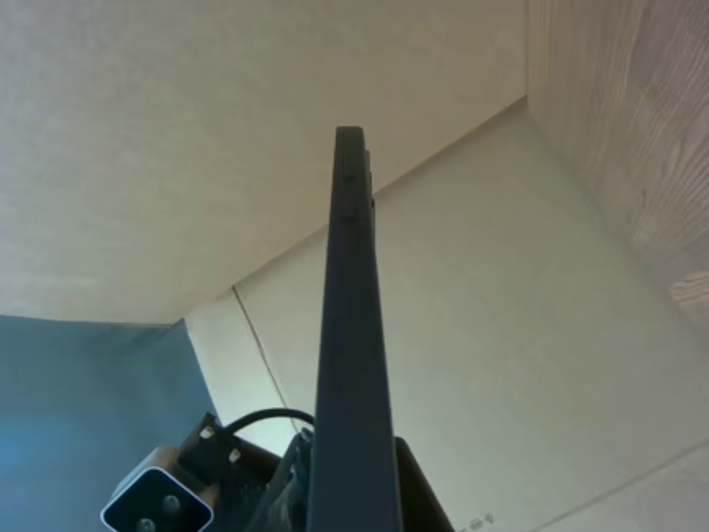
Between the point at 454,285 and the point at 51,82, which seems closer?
the point at 51,82

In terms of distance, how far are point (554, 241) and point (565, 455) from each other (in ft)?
1.12

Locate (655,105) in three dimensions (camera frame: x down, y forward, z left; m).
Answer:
(-0.152, 0.495, -0.286)

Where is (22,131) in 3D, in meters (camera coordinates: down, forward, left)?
(-0.112, 0.447, 0.277)

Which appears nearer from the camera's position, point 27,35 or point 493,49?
point 27,35

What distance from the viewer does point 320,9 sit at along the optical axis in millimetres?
487

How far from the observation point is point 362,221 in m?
0.10

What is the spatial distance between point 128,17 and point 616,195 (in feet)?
2.16

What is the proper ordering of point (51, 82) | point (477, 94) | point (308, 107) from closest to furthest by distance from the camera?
point (51, 82)
point (308, 107)
point (477, 94)

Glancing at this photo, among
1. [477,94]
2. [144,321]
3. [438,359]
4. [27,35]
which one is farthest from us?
[144,321]

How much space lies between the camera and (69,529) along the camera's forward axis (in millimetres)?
2068

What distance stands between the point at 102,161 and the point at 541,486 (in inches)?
30.21

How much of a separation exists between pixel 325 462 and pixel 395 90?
2.155ft

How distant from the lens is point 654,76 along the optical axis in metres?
0.47

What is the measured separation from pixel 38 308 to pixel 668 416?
0.92 meters

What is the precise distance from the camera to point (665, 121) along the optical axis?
0.50 meters

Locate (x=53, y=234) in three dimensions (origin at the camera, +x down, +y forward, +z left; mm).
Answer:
(-35, 594, 333)

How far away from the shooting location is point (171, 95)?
493 millimetres

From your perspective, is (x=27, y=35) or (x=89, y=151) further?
(x=89, y=151)

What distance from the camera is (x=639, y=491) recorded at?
784 mm

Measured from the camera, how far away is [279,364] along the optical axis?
99.5cm

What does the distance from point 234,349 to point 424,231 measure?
0.43m

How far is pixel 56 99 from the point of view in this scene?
0.43 m
